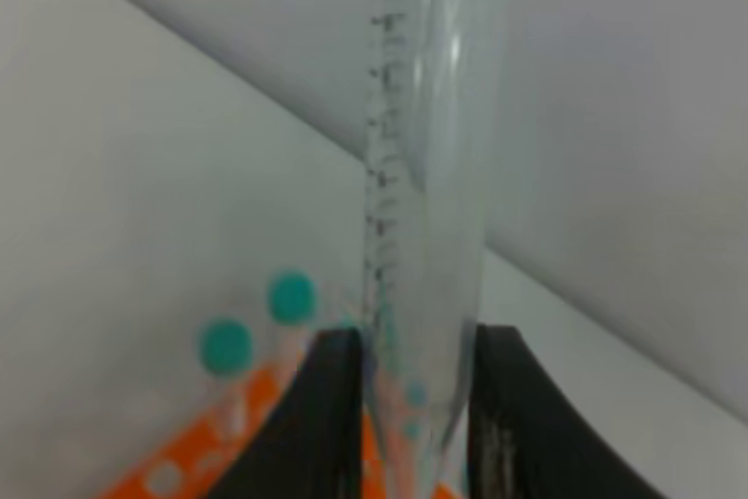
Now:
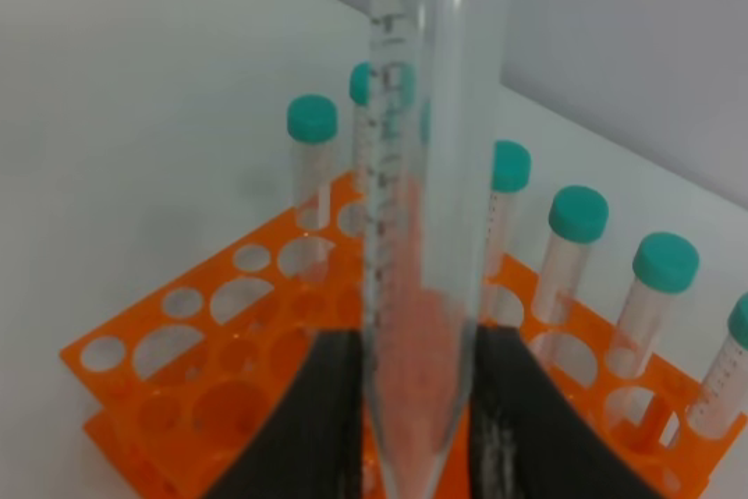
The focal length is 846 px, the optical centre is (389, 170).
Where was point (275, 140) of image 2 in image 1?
[174, 271]
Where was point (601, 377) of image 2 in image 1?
out of view
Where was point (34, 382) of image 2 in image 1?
out of view
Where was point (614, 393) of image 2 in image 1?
out of view
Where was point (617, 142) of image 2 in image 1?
[525, 269]
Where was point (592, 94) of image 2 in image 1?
[501, 221]
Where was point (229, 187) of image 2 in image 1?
[121, 332]
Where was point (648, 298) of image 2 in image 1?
out of view
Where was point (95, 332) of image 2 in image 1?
out of view
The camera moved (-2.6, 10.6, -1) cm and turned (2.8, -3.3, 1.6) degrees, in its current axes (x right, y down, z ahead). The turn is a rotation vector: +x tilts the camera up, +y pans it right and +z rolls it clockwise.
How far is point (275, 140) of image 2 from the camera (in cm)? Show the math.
In image 1: (174, 271)
Lens distortion: small
Corrected for the turn = (174, 271) rotated by (-2.8, 3.3, -1.6) degrees = (227, 317)
Disparity in y = 317 − 140 = 177 px
Pixels from centre = 317 − 170 = 147 px
Depth = (focal length × move down − pixels from centre × move ahead) ÷ disparity = (846 × 10.6 − 147 × (-1)) ÷ 177 = (8967.6 − (-147)) ÷ 177 = 9114.6 ÷ 177 = 51.5 cm
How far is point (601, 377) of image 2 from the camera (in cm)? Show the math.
In image 1: out of view, so can't triangulate
Estimated depth ≈ 35.4 cm
